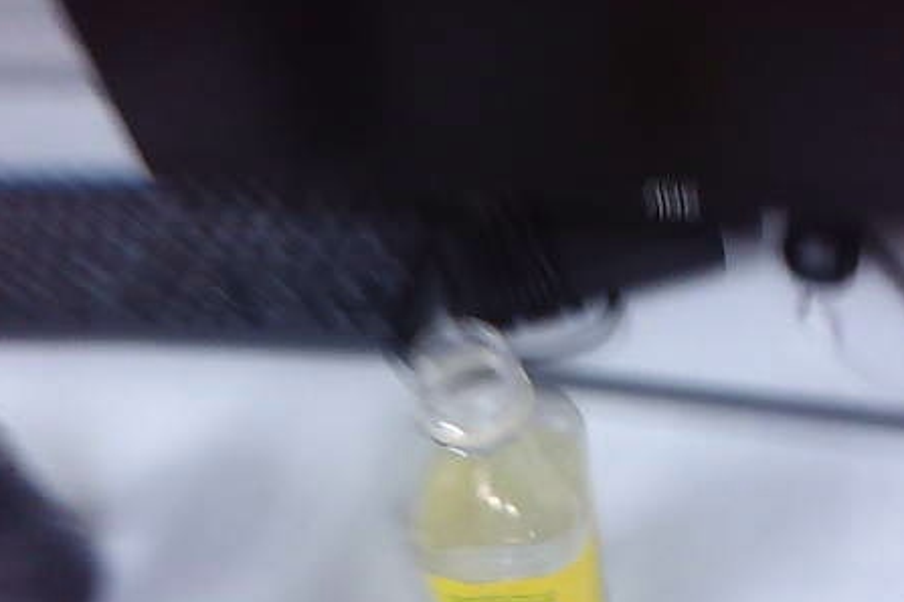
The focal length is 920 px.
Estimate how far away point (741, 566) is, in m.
0.392
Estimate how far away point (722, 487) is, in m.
0.419
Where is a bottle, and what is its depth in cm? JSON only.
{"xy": [504, 528], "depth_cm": 27.0}
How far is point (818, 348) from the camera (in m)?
0.466
